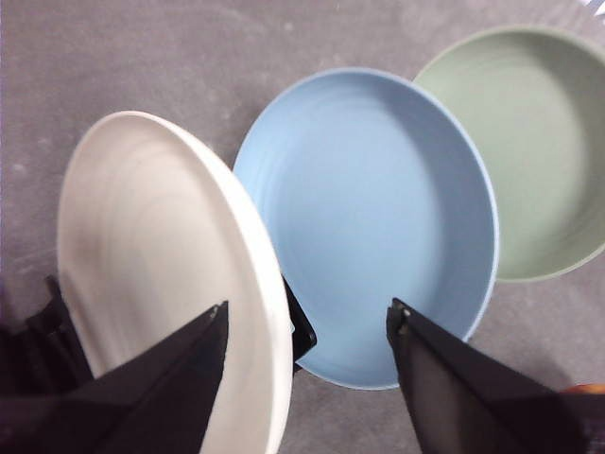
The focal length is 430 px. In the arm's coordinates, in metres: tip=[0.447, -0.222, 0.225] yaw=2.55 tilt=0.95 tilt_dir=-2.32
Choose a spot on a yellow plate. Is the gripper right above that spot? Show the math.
Yellow plate: at (156, 274)
Spot straight below the gripper: (298, 333)
Gap right in the image ≈ -0.064 m
Gap up in the image ≈ 0.058 m
Image right, in the arm's axes = (cos(yaw), sin(yaw)) = (cos(2.55), sin(2.55)) = (-0.830, 0.558)
Image up, in the arm's axes = (-sin(yaw), cos(yaw)) = (-0.558, -0.830)
Move = gap right * image right + gap up * image up = -0.064 * (-0.830, 0.558) + 0.058 * (-0.558, -0.830) = (0.021, -0.084) m
Target = tip + move = (0.447, -0.222) + (0.021, -0.084) = (0.468, -0.306) m
Length of the move = sqrt(0.021^2 + (-0.084)^2) = 0.087 m
Lined up (within 0.02 m)? 0.087 >= 0.02, so no
